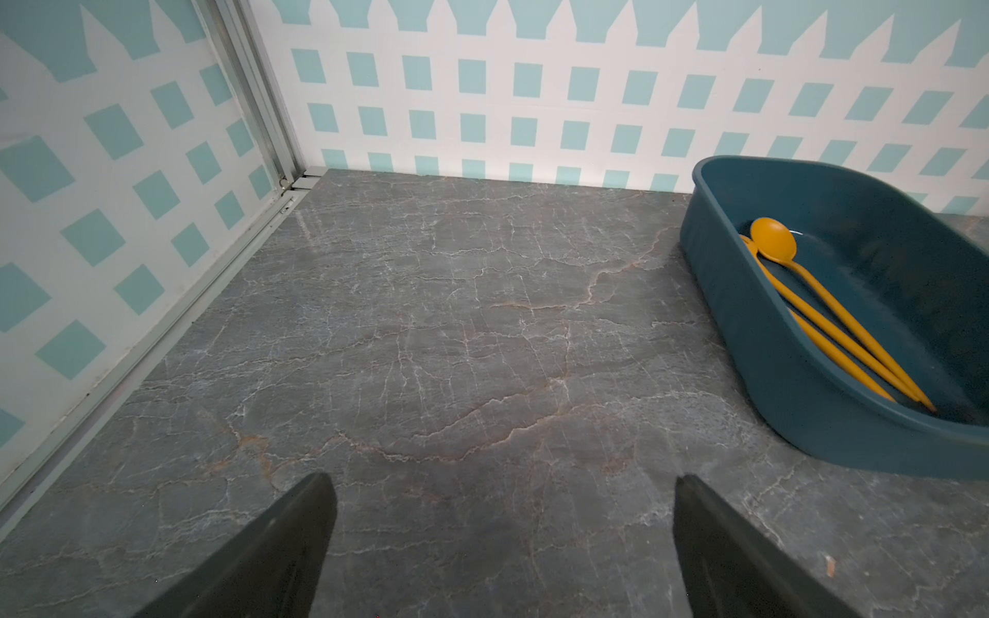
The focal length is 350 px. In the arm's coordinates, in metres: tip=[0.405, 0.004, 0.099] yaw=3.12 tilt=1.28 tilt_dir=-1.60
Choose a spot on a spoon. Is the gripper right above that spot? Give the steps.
Spoon: at (774, 239)
Going straight down, the gripper lands at: (491, 575)
Error right in the picture ≈ 0.253 m
Error up in the picture ≈ 0.226 m
Picture right, in the arm's axes = (cos(yaw), sin(yaw)) = (cos(3.12), sin(3.12)) = (-1.000, 0.022)
Picture up, in the arm's axes = (-sin(yaw), cos(yaw)) = (-0.022, -1.000)
Move = error right × picture right + error up × picture up = 0.253 × (-1.000, 0.022) + 0.226 × (-0.022, -1.000) = (-0.258, -0.220) m
Goal = tip + move = (0.405, 0.004) + (-0.258, -0.220) = (0.147, -0.216) m
Distance to move = √((-0.258)² + (-0.220)²) = 0.339 m
Lined up (within 0.02 m)? 0.339 ≥ 0.02, so no
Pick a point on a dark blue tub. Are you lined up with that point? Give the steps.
Dark blue tub: at (904, 273)
Going straight down, the gripper lands at: (491, 575)
Error right in the picture ≈ 0.315 m
Error up in the picture ≈ 0.168 m
Picture right, in the arm's axes = (cos(yaw), sin(yaw)) = (cos(3.12), sin(3.12)) = (-1.000, 0.022)
Picture up, in the arm's axes = (-sin(yaw), cos(yaw)) = (-0.022, -1.000)
Move = error right × picture right + error up × picture up = 0.315 × (-1.000, 0.022) + 0.168 × (-0.022, -1.000) = (-0.319, -0.161) m
Goal = tip + move = (0.405, 0.004) + (-0.319, -0.161) = (0.086, -0.157) m
Distance to move = √((-0.319)² + (-0.161)²) = 0.357 m
Lined up (within 0.02 m)? 0.357 ≥ 0.02, so no
